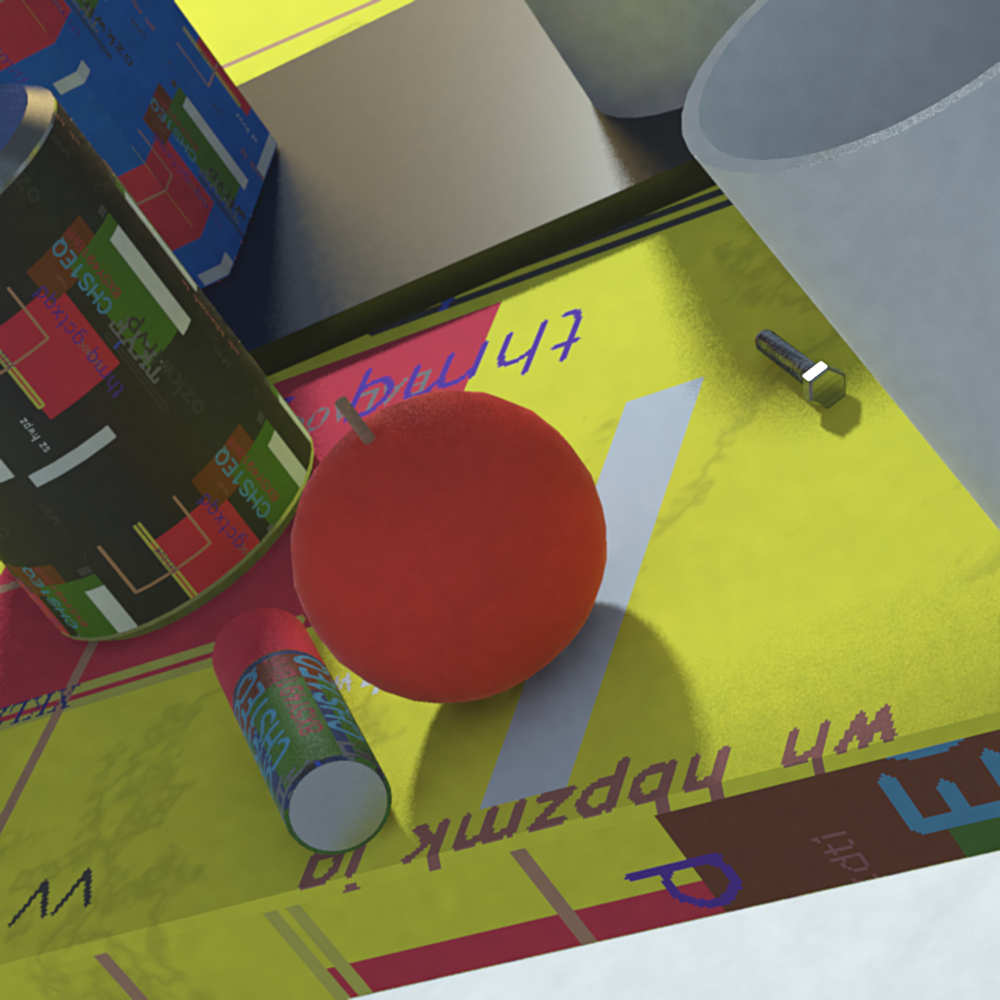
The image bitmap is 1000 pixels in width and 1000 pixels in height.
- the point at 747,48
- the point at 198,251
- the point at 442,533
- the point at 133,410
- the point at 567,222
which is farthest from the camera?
the point at 198,251

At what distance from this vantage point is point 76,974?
0.64 meters

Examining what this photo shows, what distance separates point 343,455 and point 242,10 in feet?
1.45

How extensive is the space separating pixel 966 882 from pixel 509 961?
1355mm

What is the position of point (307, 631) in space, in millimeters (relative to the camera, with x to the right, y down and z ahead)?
(-40, 27, 657)

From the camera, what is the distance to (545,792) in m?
0.58

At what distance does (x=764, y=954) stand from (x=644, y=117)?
4.172 ft

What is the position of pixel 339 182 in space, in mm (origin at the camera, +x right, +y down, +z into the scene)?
(-42, -84, 835)

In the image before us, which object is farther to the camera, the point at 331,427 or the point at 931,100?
the point at 331,427

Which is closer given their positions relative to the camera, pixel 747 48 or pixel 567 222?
pixel 747 48

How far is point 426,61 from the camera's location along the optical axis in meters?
0.87

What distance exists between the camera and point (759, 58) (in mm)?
508

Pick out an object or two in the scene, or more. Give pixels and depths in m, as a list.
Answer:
- bolt [812,375]: 0.625 m

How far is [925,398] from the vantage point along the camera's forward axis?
0.49 meters

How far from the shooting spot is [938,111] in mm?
447

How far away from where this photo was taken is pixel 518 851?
0.58 meters

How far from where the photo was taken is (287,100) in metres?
0.90

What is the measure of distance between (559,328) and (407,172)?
111mm
